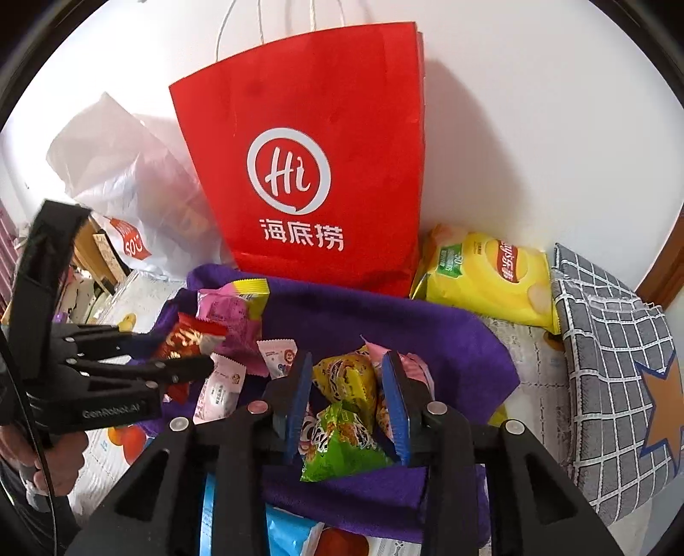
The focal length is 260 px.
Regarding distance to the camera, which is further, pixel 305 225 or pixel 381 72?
pixel 305 225

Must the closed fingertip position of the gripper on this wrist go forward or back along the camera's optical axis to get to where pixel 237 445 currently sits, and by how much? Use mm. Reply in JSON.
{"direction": "back", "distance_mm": 72}

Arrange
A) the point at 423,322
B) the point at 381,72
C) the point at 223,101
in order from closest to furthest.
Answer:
the point at 381,72 < the point at 223,101 < the point at 423,322

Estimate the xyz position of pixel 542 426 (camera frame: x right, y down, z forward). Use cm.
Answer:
(18.5, 12.8, 17.5)

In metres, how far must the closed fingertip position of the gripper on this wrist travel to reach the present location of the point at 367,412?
0.066

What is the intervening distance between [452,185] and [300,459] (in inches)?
12.77

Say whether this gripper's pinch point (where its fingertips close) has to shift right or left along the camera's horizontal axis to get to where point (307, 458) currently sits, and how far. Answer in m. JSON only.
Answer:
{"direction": "left", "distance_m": 0.029}

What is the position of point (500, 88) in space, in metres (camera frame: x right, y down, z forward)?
(0.154, -0.205, 0.172)

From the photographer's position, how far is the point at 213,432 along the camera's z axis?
0.065 meters

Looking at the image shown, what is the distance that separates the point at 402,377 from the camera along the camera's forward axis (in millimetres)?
94

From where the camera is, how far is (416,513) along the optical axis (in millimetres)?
141

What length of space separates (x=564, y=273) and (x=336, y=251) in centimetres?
27.9

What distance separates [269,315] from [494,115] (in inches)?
13.12

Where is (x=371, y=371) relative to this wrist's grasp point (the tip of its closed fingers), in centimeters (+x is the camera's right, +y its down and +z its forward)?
(1.6, 2.0, 5.3)

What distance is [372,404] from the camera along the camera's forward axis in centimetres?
17.5

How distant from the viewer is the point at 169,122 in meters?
0.273

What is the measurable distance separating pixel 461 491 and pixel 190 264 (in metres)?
0.377

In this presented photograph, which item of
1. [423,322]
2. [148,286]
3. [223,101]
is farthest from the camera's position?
[148,286]

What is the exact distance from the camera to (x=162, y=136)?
290 mm

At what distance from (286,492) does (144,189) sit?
1.151 feet

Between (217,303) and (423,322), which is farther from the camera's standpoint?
(423,322)

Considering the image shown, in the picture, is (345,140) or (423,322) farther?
(423,322)

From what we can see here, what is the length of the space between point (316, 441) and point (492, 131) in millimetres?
327

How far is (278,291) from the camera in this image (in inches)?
11.48

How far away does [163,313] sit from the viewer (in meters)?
0.260

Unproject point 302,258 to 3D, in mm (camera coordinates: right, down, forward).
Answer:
(-48, -35, 277)

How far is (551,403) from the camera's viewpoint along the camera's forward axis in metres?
0.188
